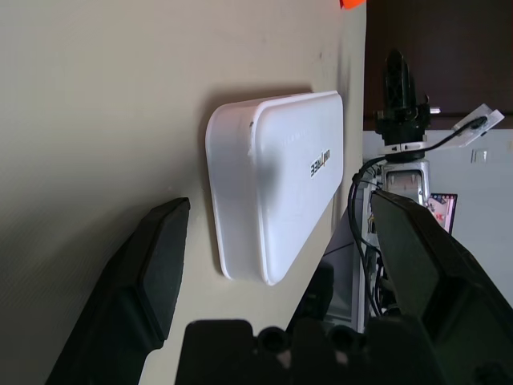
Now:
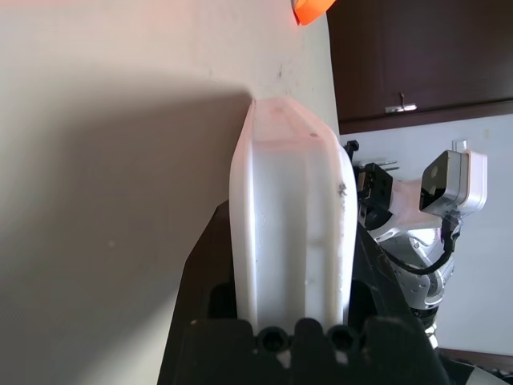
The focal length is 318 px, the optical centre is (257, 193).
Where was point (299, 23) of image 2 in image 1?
[342, 7]
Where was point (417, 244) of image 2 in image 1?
hidden
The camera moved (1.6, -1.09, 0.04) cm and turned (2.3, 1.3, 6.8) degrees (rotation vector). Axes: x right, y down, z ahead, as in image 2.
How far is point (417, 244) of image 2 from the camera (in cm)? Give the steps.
In image 1: hidden, so can't triangulate
Estimated depth ≈ 32.0 cm
